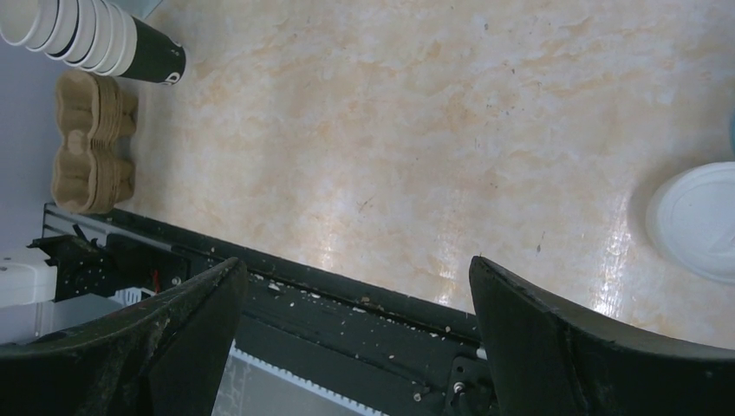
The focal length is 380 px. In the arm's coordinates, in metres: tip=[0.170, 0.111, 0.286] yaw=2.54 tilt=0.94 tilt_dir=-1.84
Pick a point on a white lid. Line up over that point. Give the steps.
White lid: at (690, 216)
Going straight down, the gripper lands at: (468, 229)
Error right in the image ~ 0.179 m
Error up in the image ~ 0.017 m
Image right, in the arm's axes = (cos(yaw), sin(yaw)) = (cos(2.54), sin(2.54)) = (-0.824, 0.566)
Image up, in the arm's axes = (-sin(yaw), cos(yaw)) = (-0.566, -0.824)
Move = error right * image right + error up * image up = 0.179 * (-0.824, 0.566) + 0.017 * (-0.566, -0.824) = (-0.157, 0.087) m
Goal = tip + move = (0.170, 0.111) + (-0.157, 0.087) = (0.013, 0.198) m
Length of the move = sqrt((-0.157)**2 + 0.087**2) = 0.179 m
Lined up to begin with (within 0.02 m)? 0.179 >= 0.02, so no
